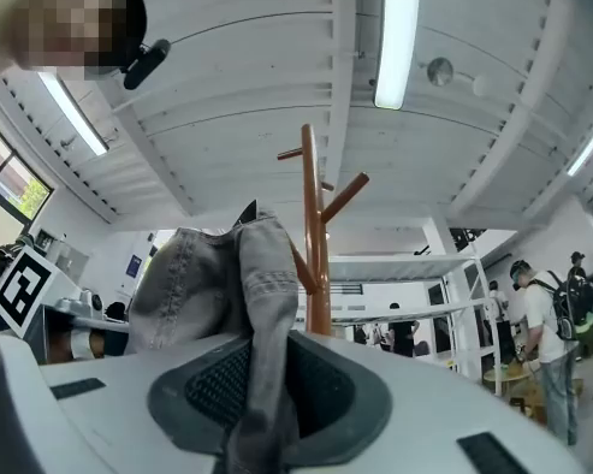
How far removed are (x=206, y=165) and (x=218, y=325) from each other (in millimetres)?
2241

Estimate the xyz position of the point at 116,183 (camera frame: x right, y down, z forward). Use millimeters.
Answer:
(-2720, -847, 1949)

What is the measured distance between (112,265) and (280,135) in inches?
157.33

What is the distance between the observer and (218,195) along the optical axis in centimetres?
233.0

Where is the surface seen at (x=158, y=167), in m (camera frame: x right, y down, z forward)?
(-1.590, -0.824, 1.696)

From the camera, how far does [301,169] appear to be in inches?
78.21

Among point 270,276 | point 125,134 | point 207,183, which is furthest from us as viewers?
point 207,183

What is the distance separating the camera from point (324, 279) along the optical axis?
22.9 cm

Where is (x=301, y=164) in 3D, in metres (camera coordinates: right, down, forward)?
(0.061, -0.801, 1.930)

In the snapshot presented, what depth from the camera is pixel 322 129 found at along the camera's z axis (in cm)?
157.5

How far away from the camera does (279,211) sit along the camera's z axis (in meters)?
2.470

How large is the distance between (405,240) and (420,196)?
1.840m

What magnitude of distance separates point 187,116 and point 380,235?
380.3cm

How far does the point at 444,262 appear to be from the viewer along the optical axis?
1.516 m

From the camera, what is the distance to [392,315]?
4.173 ft

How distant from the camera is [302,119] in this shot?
1.494m

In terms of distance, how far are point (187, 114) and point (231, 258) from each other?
1942 millimetres

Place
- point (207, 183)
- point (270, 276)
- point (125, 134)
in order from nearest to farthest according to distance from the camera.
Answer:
point (270, 276) < point (125, 134) < point (207, 183)

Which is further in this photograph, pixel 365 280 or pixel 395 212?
pixel 395 212

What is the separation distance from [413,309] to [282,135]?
190.9 centimetres

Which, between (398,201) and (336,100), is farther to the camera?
(398,201)

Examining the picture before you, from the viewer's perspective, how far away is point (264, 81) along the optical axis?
1.177 m

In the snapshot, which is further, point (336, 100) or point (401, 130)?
point (401, 130)
